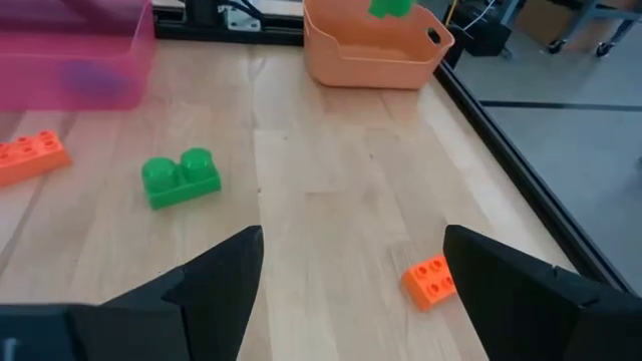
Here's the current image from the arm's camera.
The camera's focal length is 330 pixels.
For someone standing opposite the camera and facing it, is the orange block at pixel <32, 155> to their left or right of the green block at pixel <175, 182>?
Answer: right
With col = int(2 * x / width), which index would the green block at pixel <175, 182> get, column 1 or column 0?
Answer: column 0
